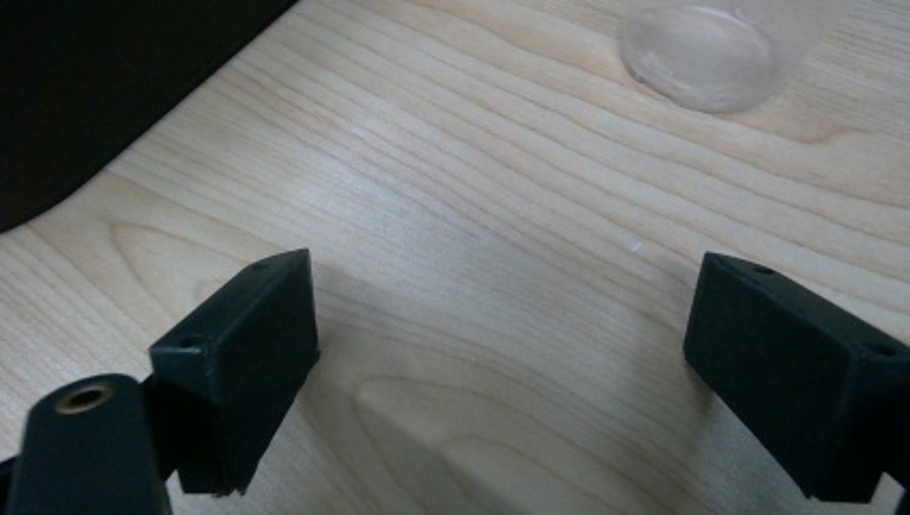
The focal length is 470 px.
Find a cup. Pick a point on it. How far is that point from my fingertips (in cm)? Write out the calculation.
Where the fingertips would meet: at (491, 284), depth ≈ 11.2 cm
Cup: at (715, 50), depth ≈ 14.4 cm
Forward = object depth - fingertip depth = 14.4 - 11.2 = 3.2 cm
Right of the fingertips ≈ 7.2 cm
Down from the fingertips ≈ -7.1 cm
Total distance = √(forward² + right² + down²) = √(3.2² + 7.2² + (-7.1)²) = 10.6 cm
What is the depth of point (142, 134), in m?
0.128
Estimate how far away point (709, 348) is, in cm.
8.2
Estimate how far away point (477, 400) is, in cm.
9.5
